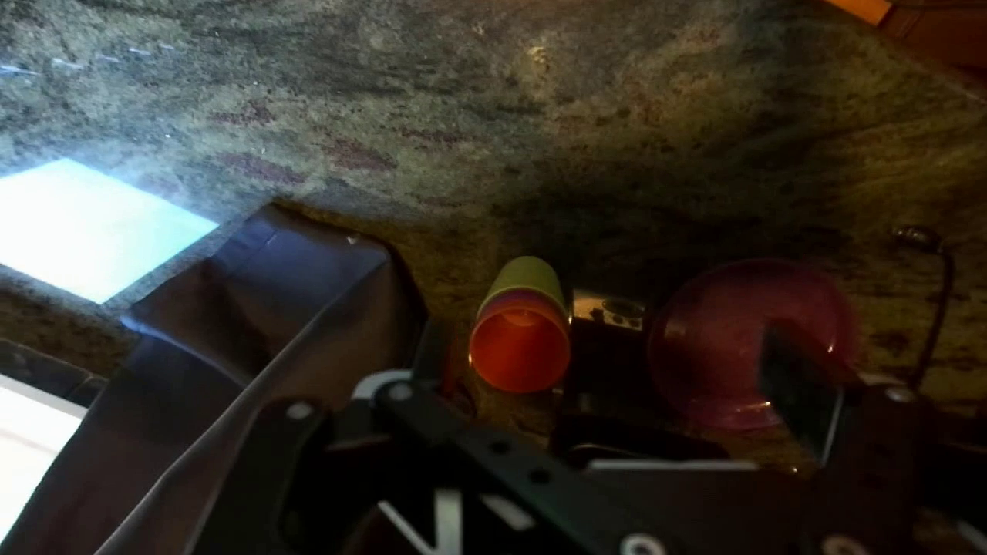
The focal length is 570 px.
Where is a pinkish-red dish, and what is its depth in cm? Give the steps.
Pixel: (720, 332)
Edges: (668, 404), (828, 276)
Apparent span = √((828 − 668)² + (404 − 276)²) = 205 px
Actual span ≈ 18.7 cm
Distance = focal length × actual span ÷ apparent span = 570 × 18.7 ÷ 205 = 52.0 cm
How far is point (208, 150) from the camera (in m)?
0.516
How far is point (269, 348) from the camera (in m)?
0.549
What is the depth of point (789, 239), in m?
0.495
